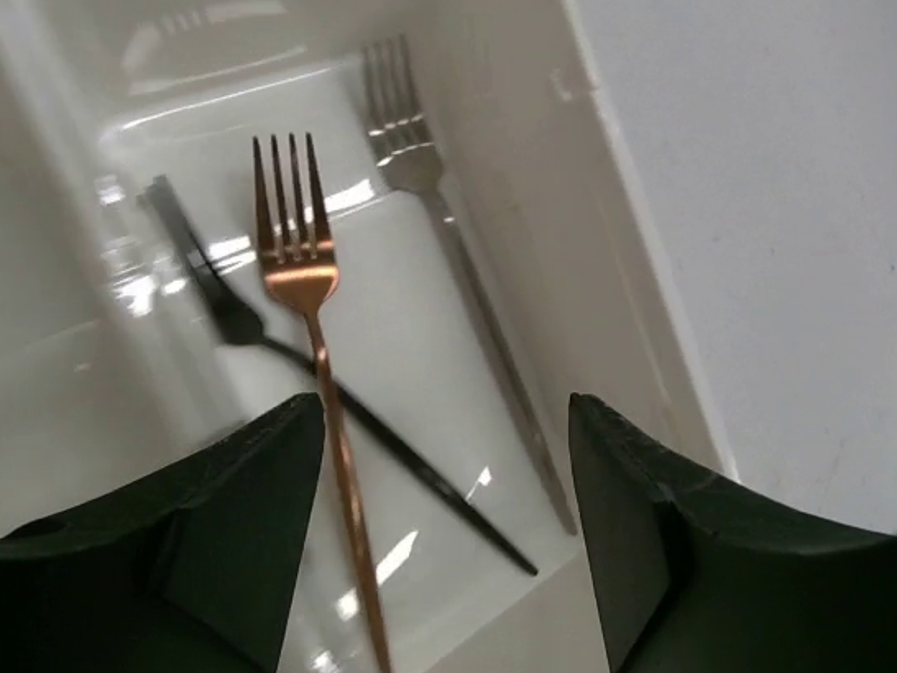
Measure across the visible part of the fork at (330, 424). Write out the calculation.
Physical size ≈ 20.8 cm
Edges: (273, 135), (379, 669)
Size in pixels = sqrt((379 - 273)^2 + (669 - 135)^2) = 544 px
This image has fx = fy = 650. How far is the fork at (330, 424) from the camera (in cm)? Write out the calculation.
Depth = focal length * physical size / size in pixels = 650 * 20.8 / 544 = 24.9 cm
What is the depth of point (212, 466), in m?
0.10
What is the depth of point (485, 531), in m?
0.27
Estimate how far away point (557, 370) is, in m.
0.28
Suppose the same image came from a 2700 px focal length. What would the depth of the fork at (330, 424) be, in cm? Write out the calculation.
Depth = focal length * physical size / size in pixels = 2700 * 20.8 / 544 = 103.2 cm
